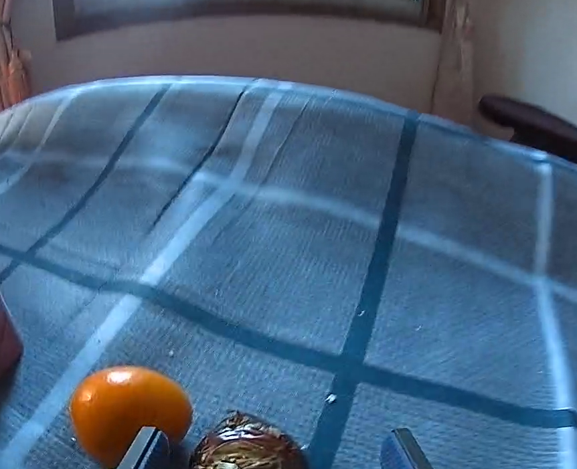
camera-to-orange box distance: Not in frame.
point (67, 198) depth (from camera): 273 millimetres.
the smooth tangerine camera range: 110 millimetres.
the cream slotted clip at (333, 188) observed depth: No cream slotted clip in view.
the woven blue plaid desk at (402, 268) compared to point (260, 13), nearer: The woven blue plaid desk at (402, 268).
